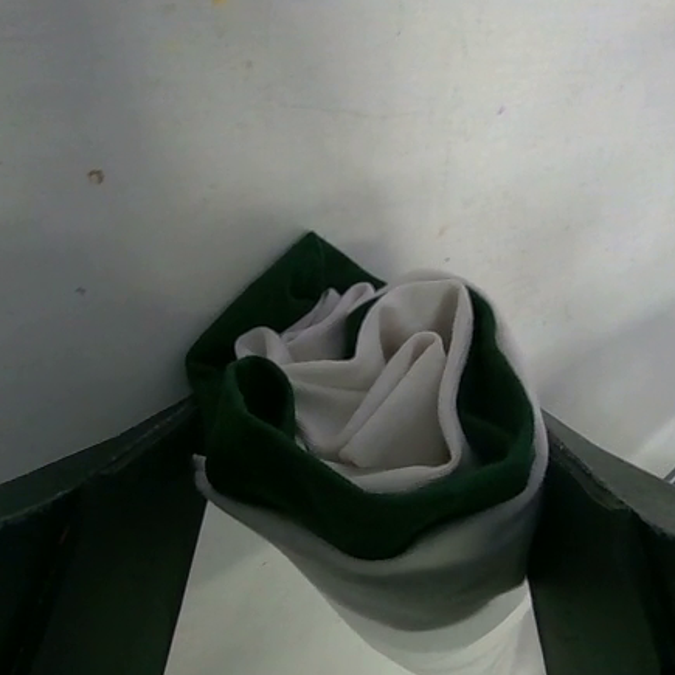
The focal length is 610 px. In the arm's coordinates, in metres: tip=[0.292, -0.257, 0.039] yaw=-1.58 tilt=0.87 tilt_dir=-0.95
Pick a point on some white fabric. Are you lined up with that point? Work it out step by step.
White fabric: pixel (444, 607)
Where the gripper would land if it went straight down: (294, 369)
Gap right in the image ≈ -0.020 m (measured in the arm's xy plane; from this camera angle, the point appears right of the landing spot)
Gap up in the image ≈ -0.014 m
Image right, in the arm's axes = (cos(yaw), sin(yaw)) = (cos(-1.58), sin(-1.58)) = (-0.009, -1.000)
Image up, in the arm's axes = (-sin(yaw), cos(yaw)) = (1.000, -0.009)
Move = gap right · image right + gap up · image up = -0.020 · (-0.009, -1.000) + (-0.014) · (1.000, -0.009) = (-0.014, 0.020) m
Target = tip + move = (0.292, -0.257) + (-0.014, 0.020) = (0.278, -0.237) m
Distance to move = √((-0.014)² + 0.020²) = 0.024 m
Lined up (within 0.02 m)? 0.024 ≥ 0.02, so no
